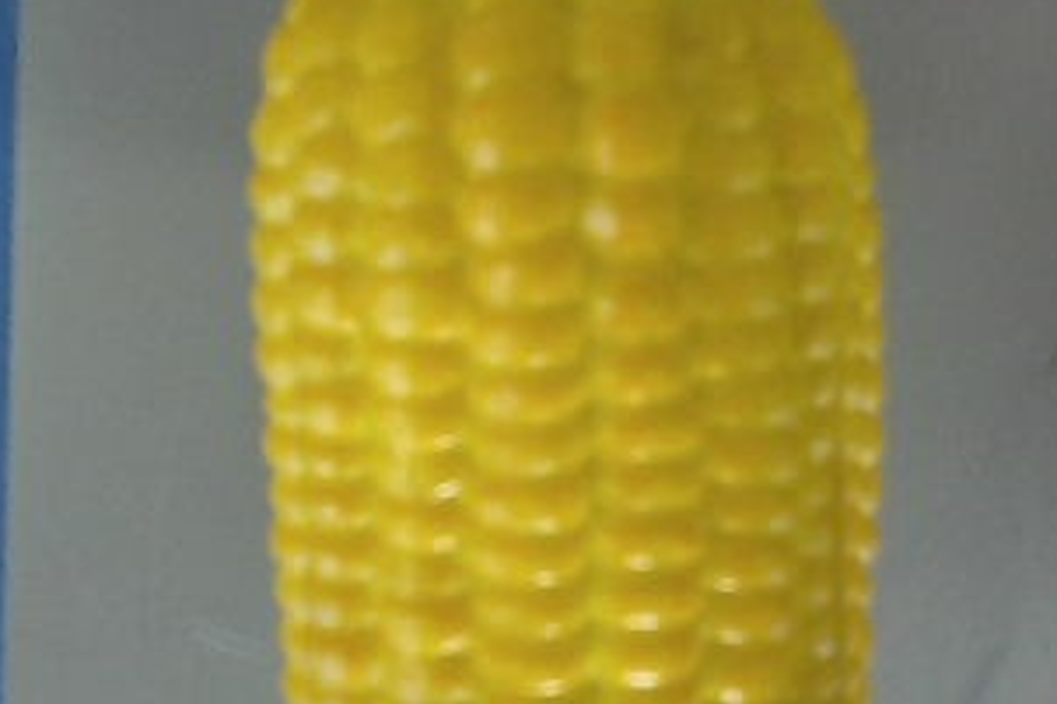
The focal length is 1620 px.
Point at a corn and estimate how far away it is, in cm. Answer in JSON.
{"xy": [568, 337], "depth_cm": 11.5}
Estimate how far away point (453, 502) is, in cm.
11.8
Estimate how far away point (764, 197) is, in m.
0.118
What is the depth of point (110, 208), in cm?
31.2
